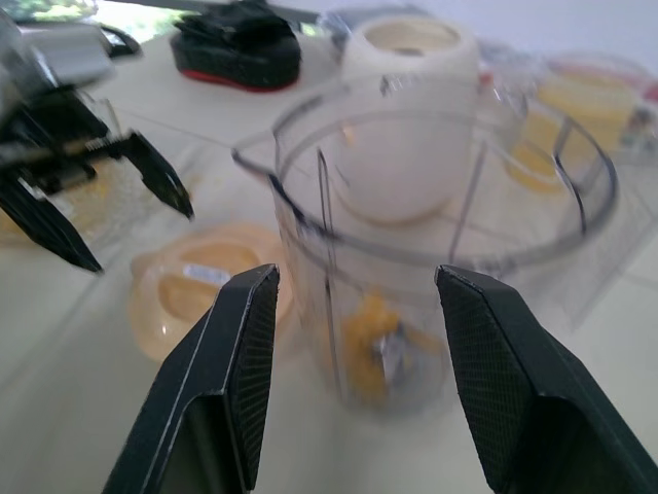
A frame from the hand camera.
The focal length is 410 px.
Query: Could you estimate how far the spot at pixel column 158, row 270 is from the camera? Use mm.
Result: about 321 mm
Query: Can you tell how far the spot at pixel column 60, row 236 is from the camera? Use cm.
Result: about 22.6 cm
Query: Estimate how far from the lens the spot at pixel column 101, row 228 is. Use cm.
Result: about 39.4 cm
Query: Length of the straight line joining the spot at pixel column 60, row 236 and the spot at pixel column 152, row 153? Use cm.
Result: about 9.8 cm
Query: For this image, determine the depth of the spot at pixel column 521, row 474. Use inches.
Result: about 2.6 in
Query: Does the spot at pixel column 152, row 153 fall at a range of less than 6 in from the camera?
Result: no
